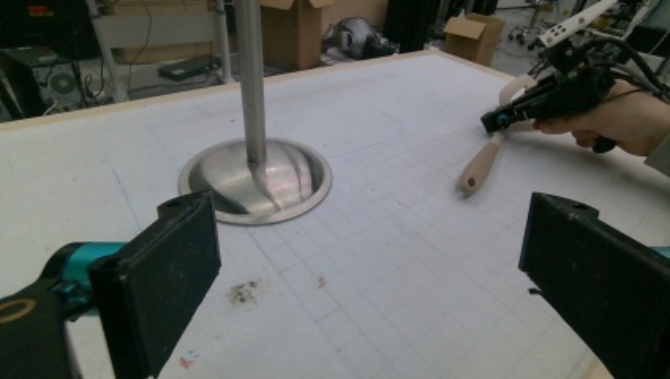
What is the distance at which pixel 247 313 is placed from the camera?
0.23m

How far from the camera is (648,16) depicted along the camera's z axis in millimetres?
2814

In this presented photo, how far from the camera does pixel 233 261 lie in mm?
261

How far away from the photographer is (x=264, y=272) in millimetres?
254

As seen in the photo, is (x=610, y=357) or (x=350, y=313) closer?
(x=610, y=357)

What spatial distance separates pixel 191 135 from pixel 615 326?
41.4 centimetres

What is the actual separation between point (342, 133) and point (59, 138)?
32.0 cm

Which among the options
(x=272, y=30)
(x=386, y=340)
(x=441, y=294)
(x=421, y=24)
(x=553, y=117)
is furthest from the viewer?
(x=272, y=30)

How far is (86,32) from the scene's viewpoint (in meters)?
2.10

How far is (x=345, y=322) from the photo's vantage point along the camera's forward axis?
0.745 feet

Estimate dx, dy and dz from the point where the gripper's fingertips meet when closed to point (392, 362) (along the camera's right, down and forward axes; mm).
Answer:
(25, 98, 95)

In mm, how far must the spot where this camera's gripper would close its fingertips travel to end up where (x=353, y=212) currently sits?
202

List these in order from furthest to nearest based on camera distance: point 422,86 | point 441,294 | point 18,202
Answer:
point 422,86, point 18,202, point 441,294

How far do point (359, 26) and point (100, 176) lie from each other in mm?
2394

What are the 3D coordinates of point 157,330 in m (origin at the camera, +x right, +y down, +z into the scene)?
(-0.033, 0.026, 0.062)

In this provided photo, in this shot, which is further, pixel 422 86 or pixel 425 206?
pixel 422 86

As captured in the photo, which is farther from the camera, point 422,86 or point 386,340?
point 422,86

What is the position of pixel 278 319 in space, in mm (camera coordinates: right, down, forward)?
(-37, 86, 225)

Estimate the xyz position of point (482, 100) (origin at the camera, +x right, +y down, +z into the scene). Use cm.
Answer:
(24.4, -14.8, 56.5)

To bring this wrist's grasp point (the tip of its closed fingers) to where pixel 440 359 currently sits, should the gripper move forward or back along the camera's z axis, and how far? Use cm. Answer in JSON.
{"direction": "forward", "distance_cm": 9.9}

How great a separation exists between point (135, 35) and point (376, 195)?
1779 mm

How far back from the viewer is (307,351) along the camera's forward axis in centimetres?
21.0

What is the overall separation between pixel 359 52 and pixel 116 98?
5.046 feet

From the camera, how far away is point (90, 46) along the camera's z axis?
7.031 feet

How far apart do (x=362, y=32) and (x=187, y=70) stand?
3.920 ft

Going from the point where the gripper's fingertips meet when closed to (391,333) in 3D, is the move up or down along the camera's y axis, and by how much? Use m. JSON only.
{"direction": "down", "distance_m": 0.087}

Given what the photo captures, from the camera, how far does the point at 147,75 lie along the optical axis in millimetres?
2064
